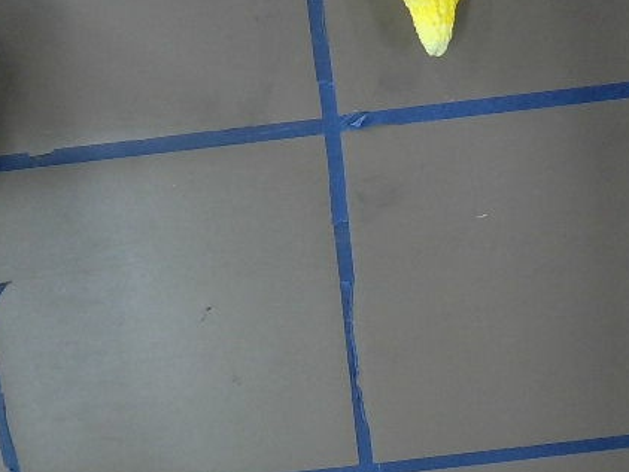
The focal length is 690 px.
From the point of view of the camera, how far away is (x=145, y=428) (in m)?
0.47

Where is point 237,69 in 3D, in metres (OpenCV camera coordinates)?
(-0.047, -0.102, 0.430)

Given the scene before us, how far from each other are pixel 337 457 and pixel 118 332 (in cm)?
17.2

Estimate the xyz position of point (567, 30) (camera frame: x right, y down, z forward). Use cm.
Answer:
(15.4, -12.6, 42.1)

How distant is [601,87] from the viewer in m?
0.43

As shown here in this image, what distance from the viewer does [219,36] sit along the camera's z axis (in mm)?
426

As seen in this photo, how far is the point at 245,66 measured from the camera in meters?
0.43

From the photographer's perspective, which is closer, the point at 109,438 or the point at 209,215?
the point at 209,215

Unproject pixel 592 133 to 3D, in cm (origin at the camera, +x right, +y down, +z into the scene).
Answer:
(17.5, -6.5, 43.2)

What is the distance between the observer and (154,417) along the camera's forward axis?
47.4 cm

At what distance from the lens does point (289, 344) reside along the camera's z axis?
46.2cm

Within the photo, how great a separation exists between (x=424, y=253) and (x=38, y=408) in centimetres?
28.1

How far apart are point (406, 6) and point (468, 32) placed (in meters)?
0.04

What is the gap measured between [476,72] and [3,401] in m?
0.38

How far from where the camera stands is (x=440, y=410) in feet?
1.54

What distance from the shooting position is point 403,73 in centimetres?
42.8

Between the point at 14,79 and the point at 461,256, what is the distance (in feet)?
0.99

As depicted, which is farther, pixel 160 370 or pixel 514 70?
pixel 160 370

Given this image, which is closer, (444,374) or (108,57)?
(108,57)

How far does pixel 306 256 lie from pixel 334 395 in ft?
0.32

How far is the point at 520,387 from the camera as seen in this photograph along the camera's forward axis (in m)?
0.47
